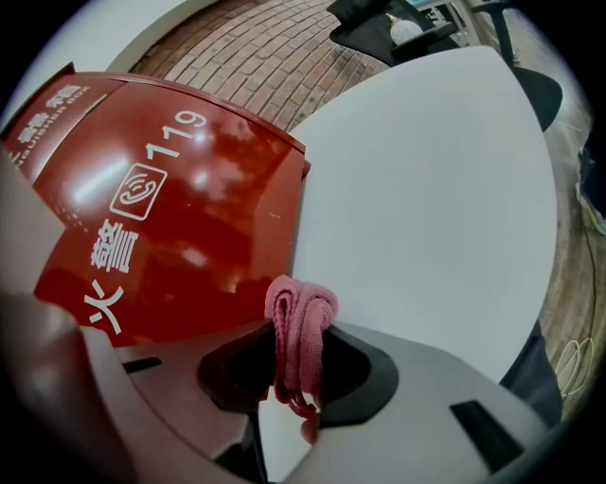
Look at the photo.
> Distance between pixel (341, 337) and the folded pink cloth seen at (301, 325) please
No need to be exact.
3 centimeters
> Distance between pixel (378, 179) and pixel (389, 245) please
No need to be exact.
6 centimeters
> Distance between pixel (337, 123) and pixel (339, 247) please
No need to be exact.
22 centimeters
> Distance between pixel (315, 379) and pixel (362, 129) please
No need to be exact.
26 centimeters
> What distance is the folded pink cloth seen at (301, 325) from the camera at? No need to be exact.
9 centimeters
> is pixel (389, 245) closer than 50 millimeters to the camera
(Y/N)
N
